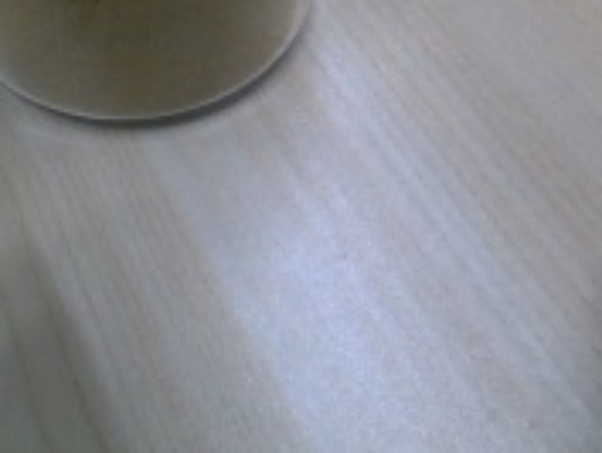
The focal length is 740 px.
Is point <113, 49> at a shallower depth than point <576, 25>?
[a] Yes
[b] No
Answer:
[a] Yes
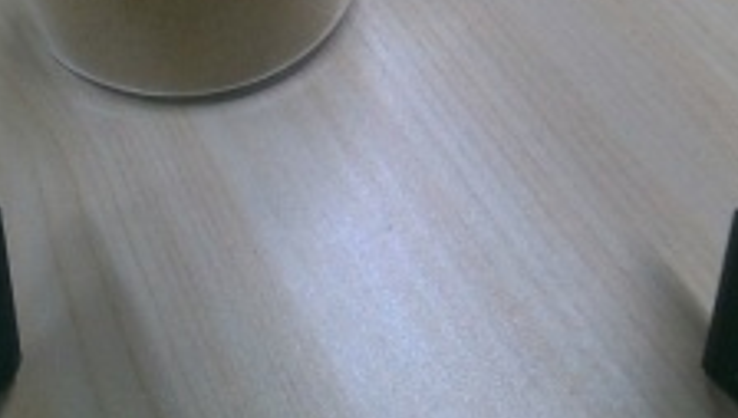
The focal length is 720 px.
Is point <673, 11> at a shallower depth than point <719, 314>?
[a] Yes
[b] No
Answer:
[b] No
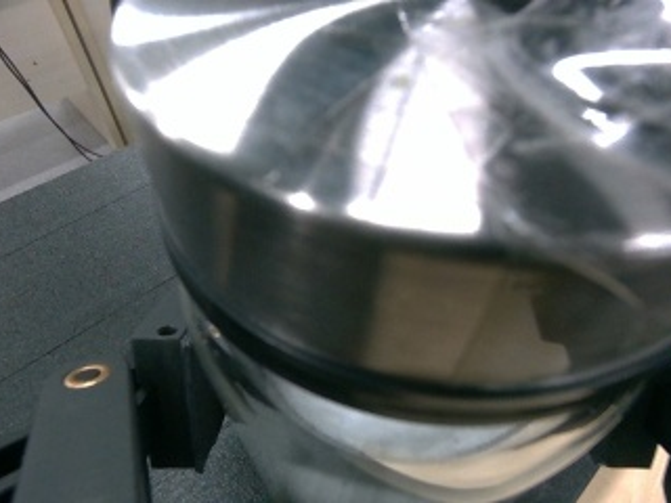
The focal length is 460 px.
Is point <154, 395> at a shallower depth than point <19, 97>?
[a] Yes
[b] No
Answer:
[a] Yes
